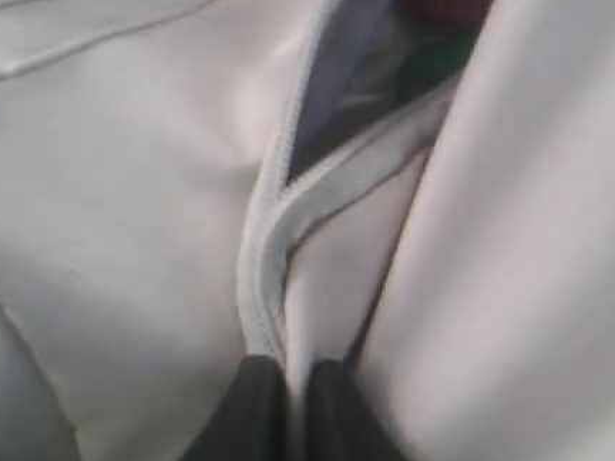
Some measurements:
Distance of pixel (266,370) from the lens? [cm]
11.0 centimeters
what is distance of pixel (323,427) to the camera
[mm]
94 millimeters
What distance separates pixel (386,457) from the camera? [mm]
87 millimeters
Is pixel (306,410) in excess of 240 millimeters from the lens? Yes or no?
no
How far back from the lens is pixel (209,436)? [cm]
9.0 centimeters
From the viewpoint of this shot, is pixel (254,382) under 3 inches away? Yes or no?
no
